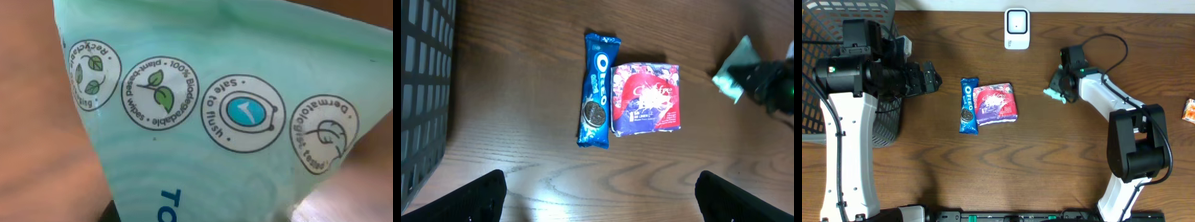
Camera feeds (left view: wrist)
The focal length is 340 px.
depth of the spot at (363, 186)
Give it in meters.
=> ~0.114 m.
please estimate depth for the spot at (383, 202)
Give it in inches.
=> ~4.5 in.
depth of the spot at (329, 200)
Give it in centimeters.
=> ~11.7 cm.
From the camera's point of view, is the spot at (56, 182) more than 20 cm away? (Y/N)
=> N.
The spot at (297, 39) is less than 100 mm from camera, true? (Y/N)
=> Y.
